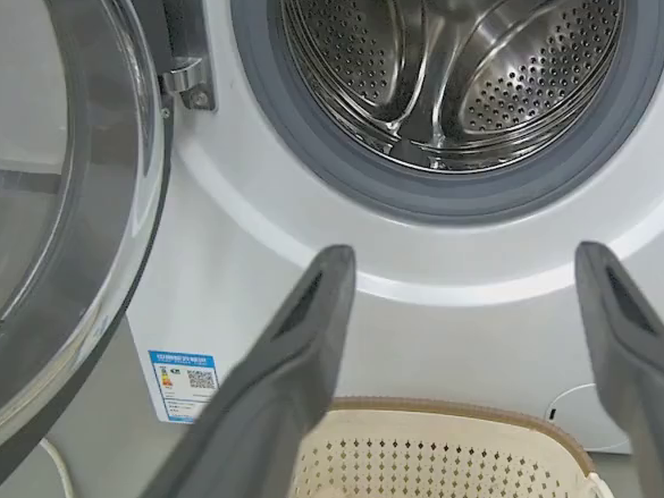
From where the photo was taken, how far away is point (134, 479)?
682mm

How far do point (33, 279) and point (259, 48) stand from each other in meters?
0.228

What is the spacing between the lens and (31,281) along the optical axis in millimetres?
368

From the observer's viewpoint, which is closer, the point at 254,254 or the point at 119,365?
the point at 254,254

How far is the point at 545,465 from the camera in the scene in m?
0.502

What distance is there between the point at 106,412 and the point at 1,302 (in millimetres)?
452

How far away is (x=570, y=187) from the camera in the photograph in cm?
45.5

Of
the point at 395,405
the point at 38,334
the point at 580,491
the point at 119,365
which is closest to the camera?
the point at 38,334

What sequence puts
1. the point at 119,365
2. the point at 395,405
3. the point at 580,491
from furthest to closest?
the point at 119,365 > the point at 395,405 > the point at 580,491

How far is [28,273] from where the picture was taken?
0.368m

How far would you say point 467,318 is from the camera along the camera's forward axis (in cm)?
53.2

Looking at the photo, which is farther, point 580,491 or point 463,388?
point 463,388

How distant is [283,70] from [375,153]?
0.363 feet

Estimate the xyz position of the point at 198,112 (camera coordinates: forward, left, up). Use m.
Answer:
(0.503, 0.110, 0.114)

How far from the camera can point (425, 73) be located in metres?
0.793

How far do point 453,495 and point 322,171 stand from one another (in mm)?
352

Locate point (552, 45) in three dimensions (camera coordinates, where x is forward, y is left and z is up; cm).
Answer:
(70.0, -29.1, 27.8)

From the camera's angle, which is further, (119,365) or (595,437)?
(119,365)

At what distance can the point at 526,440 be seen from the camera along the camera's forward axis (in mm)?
510

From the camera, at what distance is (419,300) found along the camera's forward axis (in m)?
0.537

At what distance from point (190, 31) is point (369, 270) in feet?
0.831

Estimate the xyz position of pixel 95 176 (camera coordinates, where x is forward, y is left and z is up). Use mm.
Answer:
(348, 128, 41)

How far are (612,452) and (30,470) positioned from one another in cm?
65.3
